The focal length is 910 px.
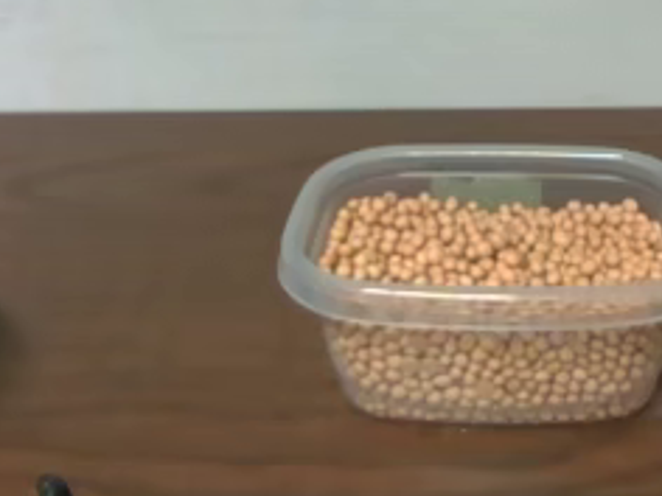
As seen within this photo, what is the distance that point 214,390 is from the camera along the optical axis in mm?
385

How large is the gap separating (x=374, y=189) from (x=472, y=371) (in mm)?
101

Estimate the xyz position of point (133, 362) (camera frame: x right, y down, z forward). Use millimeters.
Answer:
(-79, 48, 409)

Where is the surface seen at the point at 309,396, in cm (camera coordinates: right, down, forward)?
(-0.6, 5.9, 37.5)

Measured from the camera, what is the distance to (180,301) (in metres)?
0.445

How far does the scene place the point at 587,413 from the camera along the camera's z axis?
33.1 centimetres

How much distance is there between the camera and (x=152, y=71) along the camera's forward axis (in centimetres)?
62.1

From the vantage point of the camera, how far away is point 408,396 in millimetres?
341

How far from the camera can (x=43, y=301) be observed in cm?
45.9

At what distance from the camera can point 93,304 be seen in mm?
451

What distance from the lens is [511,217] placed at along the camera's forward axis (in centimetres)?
37.5

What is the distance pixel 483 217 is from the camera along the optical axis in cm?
37.5

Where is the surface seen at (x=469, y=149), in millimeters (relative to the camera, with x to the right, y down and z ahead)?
(61, -42, 391)

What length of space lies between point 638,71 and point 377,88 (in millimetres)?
174

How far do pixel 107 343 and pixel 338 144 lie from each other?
21.0 cm

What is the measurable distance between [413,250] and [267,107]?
29.7 centimetres

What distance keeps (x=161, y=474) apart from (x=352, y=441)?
0.068 m
